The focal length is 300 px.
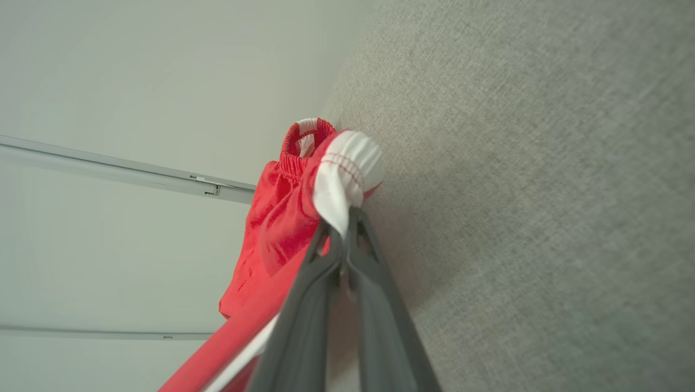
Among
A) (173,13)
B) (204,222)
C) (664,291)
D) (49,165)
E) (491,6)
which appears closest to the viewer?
(664,291)

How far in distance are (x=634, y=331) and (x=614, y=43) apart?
0.086 meters

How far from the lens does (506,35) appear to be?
5.13 inches

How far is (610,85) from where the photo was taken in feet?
0.308

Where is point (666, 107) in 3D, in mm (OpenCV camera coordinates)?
(87, -24, 81)

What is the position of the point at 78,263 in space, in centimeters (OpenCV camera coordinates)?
(-75.9, 19.1, 79.4)

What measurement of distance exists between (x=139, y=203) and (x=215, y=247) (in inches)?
9.70

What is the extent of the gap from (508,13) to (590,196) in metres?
0.089

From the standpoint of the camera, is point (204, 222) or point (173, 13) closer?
point (173, 13)

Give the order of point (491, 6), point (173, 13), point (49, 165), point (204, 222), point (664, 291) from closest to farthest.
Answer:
1. point (664, 291)
2. point (491, 6)
3. point (173, 13)
4. point (49, 165)
5. point (204, 222)

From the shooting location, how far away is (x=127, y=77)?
0.525 m

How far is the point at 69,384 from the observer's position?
0.880 meters

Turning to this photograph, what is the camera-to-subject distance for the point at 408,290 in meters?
0.153

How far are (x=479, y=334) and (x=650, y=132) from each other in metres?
0.086

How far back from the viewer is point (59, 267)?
781 millimetres

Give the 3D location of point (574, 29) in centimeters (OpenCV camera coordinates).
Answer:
(8.1, -5.9, 10.6)

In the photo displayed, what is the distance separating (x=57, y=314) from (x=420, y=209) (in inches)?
50.56

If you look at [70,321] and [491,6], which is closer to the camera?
[491,6]

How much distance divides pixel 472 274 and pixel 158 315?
1224 mm

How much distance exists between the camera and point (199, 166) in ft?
2.319

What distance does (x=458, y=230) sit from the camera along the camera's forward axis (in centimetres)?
13.4

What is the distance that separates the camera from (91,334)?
3.113 ft

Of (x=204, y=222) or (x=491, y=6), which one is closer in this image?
(x=491, y=6)
